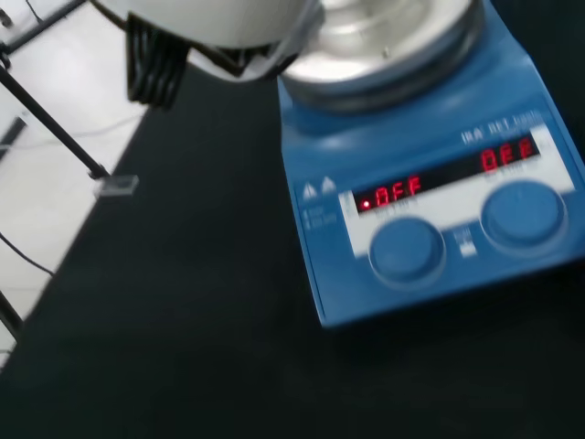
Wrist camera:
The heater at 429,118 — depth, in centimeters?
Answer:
33.5 centimeters
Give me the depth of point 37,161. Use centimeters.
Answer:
235.0 centimeters
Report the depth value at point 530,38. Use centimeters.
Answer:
42.2 centimeters
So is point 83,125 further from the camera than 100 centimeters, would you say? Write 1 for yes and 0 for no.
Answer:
1
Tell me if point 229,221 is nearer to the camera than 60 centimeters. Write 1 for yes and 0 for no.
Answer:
1
